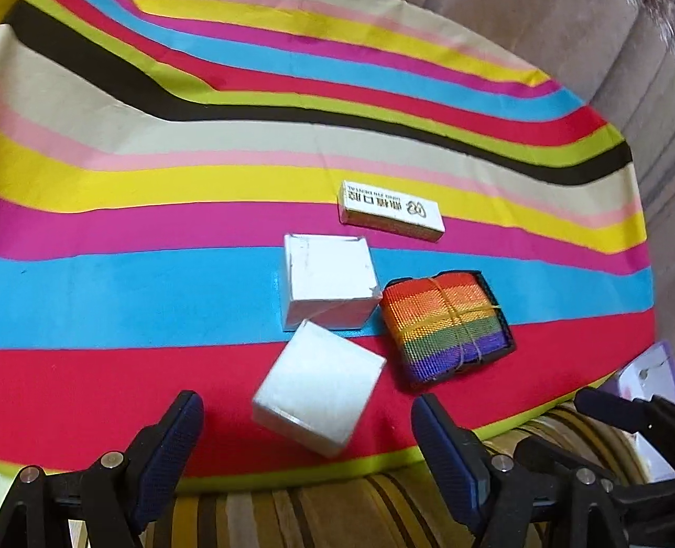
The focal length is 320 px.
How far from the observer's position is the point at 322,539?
0.298ft

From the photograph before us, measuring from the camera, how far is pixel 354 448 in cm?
13.6

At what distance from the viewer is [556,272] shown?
285mm

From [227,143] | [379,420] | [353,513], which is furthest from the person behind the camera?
[227,143]

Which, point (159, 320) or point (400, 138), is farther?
point (400, 138)

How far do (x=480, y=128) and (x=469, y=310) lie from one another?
42.3 centimetres

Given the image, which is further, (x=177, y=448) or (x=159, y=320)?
(x=159, y=320)

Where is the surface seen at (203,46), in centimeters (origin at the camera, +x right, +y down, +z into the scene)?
(-17.1, -32.1, 33.8)

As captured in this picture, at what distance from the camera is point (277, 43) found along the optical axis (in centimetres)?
39.7

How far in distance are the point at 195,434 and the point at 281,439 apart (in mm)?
48

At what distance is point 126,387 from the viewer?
125 mm

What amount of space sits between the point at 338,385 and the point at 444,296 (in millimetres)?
79

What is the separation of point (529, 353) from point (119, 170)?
1.134 ft

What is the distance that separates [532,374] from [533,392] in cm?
1.4

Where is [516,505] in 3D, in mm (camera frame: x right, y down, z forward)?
(44, 52, 52)

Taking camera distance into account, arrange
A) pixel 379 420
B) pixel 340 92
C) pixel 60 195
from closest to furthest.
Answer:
1. pixel 379 420
2. pixel 60 195
3. pixel 340 92

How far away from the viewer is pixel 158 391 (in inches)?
5.10

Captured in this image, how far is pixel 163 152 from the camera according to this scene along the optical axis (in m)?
0.231

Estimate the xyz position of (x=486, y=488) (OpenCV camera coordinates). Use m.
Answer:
(0.039, 0.052, 0.062)

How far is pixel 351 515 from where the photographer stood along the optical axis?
4.11 inches

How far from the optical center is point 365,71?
0.439 meters

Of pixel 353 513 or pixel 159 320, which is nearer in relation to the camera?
pixel 353 513

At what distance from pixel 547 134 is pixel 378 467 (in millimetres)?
629
